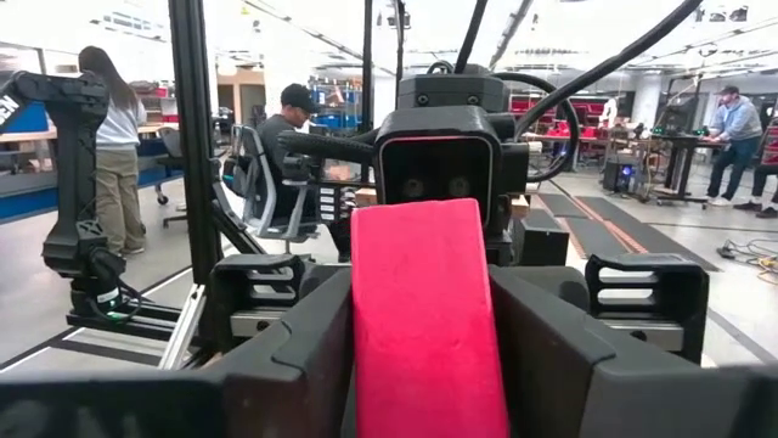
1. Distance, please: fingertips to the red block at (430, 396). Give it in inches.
~1.4 in
